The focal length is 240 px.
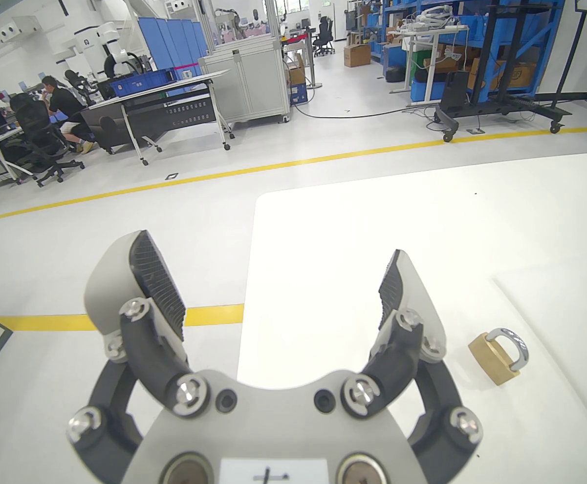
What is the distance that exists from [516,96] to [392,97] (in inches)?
51.58

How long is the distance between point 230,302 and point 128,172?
7.884 ft

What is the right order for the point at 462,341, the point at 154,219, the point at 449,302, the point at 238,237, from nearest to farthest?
the point at 462,341 < the point at 449,302 < the point at 238,237 < the point at 154,219

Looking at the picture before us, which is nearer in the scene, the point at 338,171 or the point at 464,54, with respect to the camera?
the point at 338,171

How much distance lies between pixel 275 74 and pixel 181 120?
126.9 cm

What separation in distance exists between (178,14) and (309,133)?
345.8 cm

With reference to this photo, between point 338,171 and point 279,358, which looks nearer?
point 279,358

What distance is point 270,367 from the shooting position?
0.895ft

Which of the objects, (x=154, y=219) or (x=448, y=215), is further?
(x=154, y=219)

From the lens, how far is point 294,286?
0.344 m

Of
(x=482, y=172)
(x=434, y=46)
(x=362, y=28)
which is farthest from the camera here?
(x=362, y=28)

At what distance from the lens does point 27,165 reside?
2892mm

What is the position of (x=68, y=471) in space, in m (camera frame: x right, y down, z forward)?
(-0.833, 0.858, 0.711)

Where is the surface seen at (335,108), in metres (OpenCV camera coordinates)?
(0.550, -1.749, 3.033)

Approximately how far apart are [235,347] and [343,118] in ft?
8.844

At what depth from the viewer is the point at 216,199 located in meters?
1.846

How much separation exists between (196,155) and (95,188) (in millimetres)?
1168

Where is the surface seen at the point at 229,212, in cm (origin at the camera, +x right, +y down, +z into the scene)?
(-46.7, -21.6, 169.8)

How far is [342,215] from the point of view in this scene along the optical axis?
0.436 metres

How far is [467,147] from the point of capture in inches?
74.17

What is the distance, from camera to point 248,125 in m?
3.089

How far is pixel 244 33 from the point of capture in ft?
12.186

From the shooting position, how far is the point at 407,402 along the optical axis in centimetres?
23.3
